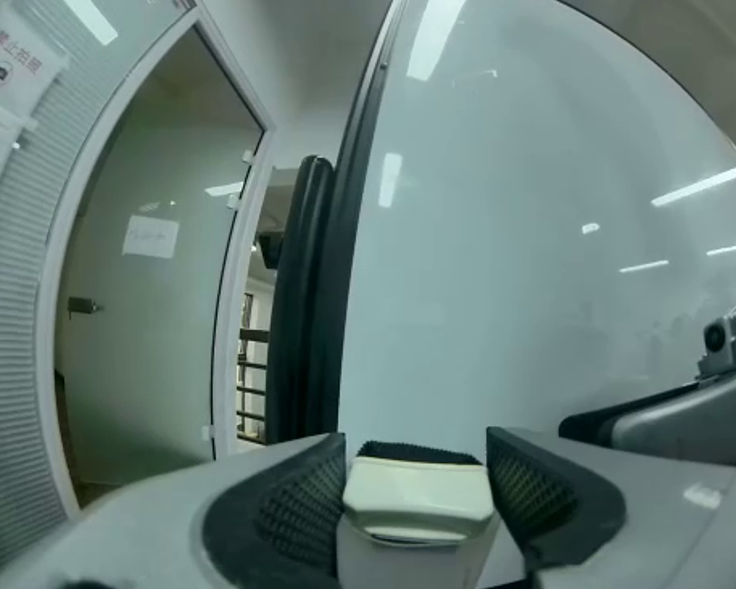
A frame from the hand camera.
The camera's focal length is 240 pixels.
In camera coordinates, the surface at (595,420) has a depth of 3.6 in.
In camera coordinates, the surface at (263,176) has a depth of 59.8 in.
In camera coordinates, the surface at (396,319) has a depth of 5.4 in.
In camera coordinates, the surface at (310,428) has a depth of 4.9 in.
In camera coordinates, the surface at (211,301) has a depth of 53.5 in.
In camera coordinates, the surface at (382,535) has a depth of 2.1 in.
